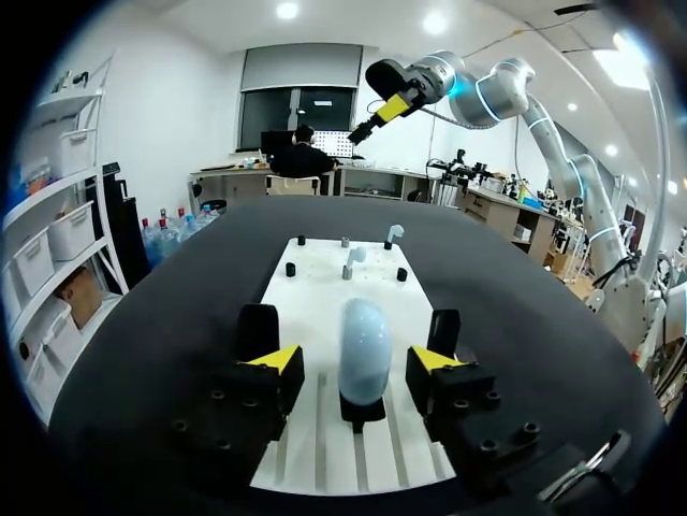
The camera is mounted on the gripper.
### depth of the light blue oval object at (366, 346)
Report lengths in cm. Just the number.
8.9

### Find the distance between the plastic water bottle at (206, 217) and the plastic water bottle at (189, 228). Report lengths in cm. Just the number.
19.8

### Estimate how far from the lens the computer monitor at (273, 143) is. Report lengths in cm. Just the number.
219.0

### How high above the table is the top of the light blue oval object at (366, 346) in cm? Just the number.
6.8

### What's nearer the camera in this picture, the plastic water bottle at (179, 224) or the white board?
white board

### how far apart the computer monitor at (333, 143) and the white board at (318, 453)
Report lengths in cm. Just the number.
273.2

